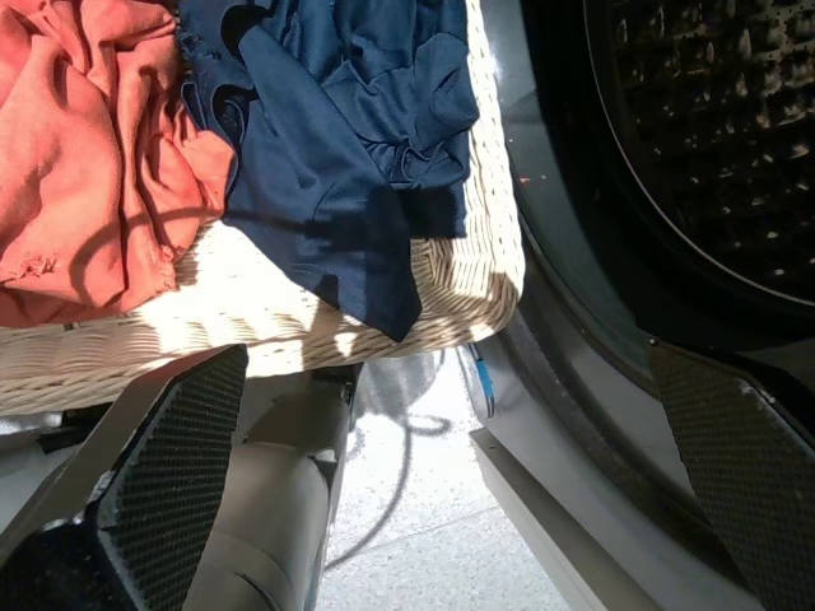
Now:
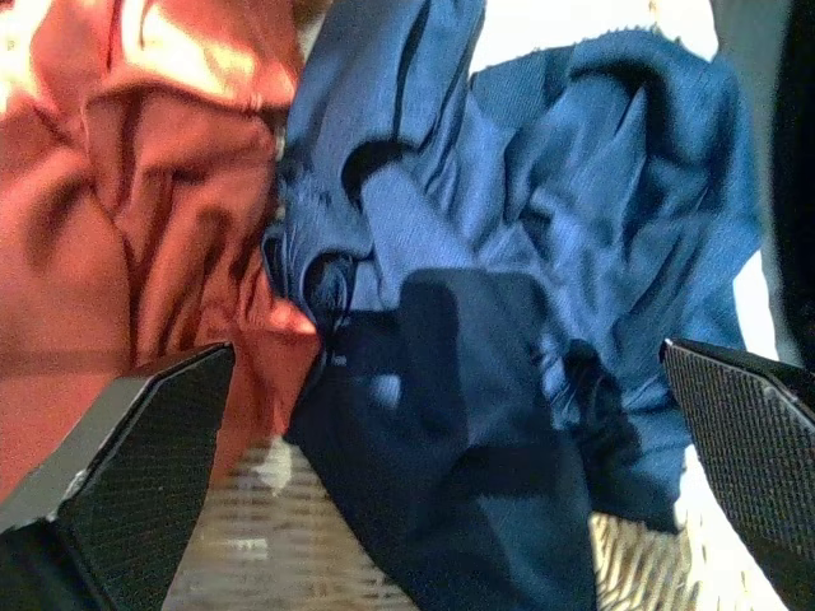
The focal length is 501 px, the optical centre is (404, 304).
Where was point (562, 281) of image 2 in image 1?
[376, 94]
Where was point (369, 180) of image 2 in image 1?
[242, 39]
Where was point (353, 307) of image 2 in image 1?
[249, 125]
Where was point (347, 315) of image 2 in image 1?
[246, 131]
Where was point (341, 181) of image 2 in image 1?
[224, 42]
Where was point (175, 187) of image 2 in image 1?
[117, 55]
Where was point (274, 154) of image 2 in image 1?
[175, 28]
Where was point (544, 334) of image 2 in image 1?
[373, 130]
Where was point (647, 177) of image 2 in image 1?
[418, 18]
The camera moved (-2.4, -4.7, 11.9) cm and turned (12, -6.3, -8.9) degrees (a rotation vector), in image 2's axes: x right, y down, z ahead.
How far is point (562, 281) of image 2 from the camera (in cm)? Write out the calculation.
Match in image 1: (376, 94)
Lens distortion: small
With the camera's turn undone = (376, 94) rotated by (-12, 6.3, 8.9) degrees = (454, 211)
Shift in x = 454 - 562 = -108 px
Pixels from centre = 454 - 404 = 50 px
Depth = (focal length * move right - pixels from centre * move ahead) / shift = (501 * (-2.4) - 50 * 11.9) / (-108) = (-1202.4 - 595) / (-108) = -1797.4 / (-108) = 16.6 cm
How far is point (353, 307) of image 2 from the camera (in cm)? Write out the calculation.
Match in image 1: (249, 125)
Lens distortion: small
With the camera's turn undone = (249, 125) rotated by (-12, 6.3, 8.9) degrees = (333, 223)
Shift in y = 223 - 307 = -84 px
Pixels from centre = 223 - 304 = -81 px
Depth = (focal length * move down - pixels from centre * move ahead) / shift = (501 * (-4.7) - (-81) * 11.9) / (-84) = (-2354.7 - (-963.9)) / (-84) = -1390.8 / (-84) = 16.6 cm
